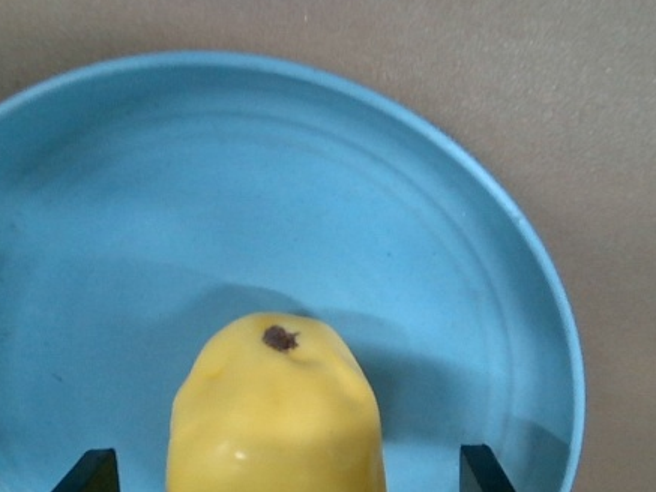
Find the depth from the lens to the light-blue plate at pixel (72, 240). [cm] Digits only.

15.9

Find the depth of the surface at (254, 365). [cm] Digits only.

12.3

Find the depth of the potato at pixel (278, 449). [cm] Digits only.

11.5

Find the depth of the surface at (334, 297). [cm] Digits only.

15.7

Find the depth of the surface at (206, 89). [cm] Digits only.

14.1

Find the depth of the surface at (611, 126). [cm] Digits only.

15.1

